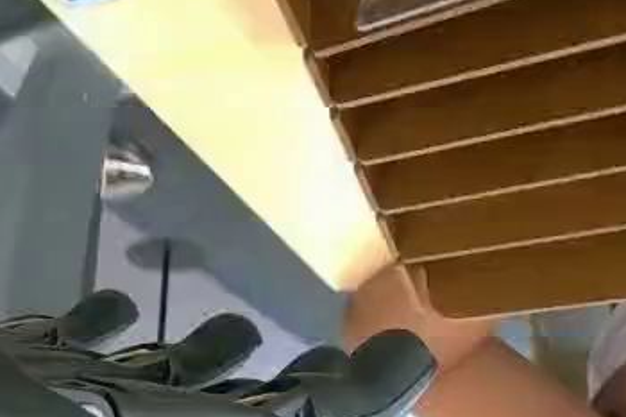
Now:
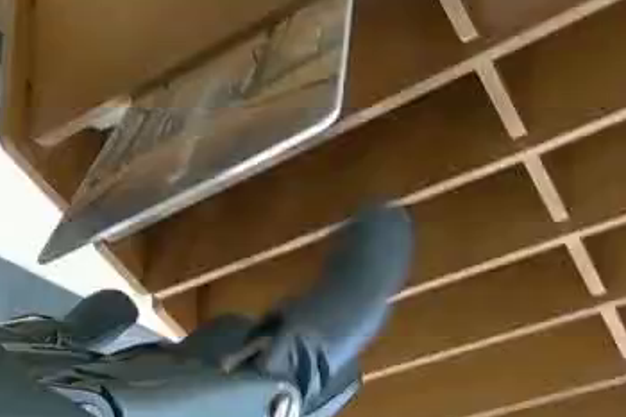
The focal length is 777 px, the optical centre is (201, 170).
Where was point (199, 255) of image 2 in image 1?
[380, 79]
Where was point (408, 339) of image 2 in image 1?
[515, 170]
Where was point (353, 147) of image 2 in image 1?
[515, 13]
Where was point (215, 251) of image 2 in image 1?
[394, 77]
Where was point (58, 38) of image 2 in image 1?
out of view
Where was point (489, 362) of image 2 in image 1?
[567, 200]
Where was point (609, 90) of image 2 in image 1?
out of view
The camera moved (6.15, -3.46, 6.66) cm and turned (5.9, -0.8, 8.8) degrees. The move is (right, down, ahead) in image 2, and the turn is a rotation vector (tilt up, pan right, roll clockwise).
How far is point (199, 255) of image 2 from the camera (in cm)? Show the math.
In image 1: (380, 79)
Lens distortion: small
With the camera's turn undone = (380, 79) rotated by (-5.9, 0.8, -8.8) degrees = (380, 132)
Disparity in x = 380 − 199 = 181 px
Pixels from centre = 380 − 201 = 179 px
Depth = (focal length × move right − pixels from centre × move ahead) ÷ disparity = (777 × 6.15 − 179 × 6.66) ÷ 181 = (4778.55 − 1192.14) ÷ 181 = 3586.41 ÷ 181 = 19.8 cm
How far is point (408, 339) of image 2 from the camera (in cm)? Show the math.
In image 1: (515, 170)
Lens distortion: small
With the camera's turn undone = (515, 170) rotated by (-5.9, 0.8, -8.8) degrees = (531, 201)
Disparity in y = 201 − 339 = -138 px
Pixels from centre = 201 − 170 = 31 px
Depth = (focal length × move down − pixels from centre × move ahead) ÷ disparity = (777 × (-3.46) − 31 × 6.66) ÷ (-138) = (-2688.42 − 206.46) ÷ (-138) = -2894.88 ÷ (-138) = 21.0 cm
